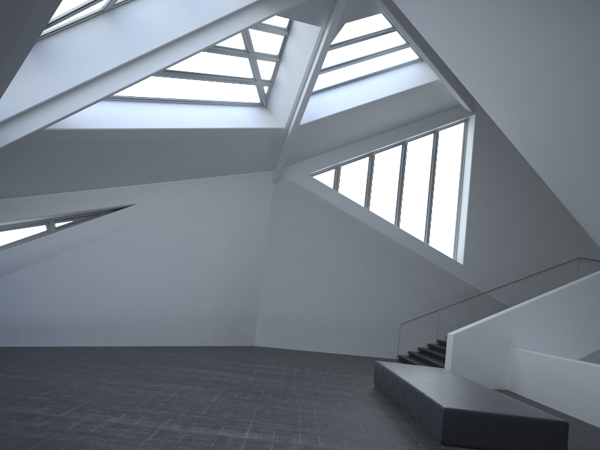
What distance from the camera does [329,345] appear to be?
20.7 metres

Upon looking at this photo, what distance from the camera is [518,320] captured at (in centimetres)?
1556

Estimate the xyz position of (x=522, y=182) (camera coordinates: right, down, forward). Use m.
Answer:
(8.73, -1.65, 23.53)

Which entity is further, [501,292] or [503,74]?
[501,292]

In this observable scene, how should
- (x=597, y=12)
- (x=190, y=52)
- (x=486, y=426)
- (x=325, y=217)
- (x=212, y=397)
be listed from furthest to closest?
(x=325, y=217) > (x=190, y=52) > (x=212, y=397) > (x=597, y=12) > (x=486, y=426)

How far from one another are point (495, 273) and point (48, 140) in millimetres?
16832

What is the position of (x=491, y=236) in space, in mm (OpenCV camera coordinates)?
(7335, 428, 22913)

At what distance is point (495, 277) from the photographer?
22.8 m

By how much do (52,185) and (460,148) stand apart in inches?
620

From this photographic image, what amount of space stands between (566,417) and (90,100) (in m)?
11.1

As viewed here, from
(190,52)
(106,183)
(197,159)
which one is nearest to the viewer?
(190,52)

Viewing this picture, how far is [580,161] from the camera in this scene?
13.1m

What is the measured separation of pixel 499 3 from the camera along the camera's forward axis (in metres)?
10.3

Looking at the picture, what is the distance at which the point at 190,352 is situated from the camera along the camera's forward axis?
15.4 m

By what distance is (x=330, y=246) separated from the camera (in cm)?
2102

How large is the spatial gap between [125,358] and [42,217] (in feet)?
12.2

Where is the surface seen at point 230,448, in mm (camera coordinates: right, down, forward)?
(-733, 2350, 6239)

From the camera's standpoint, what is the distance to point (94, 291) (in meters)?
14.3

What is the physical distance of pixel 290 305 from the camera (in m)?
20.4

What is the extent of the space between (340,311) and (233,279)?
14.1 ft

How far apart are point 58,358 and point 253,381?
3.79 meters

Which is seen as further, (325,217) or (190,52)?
(325,217)
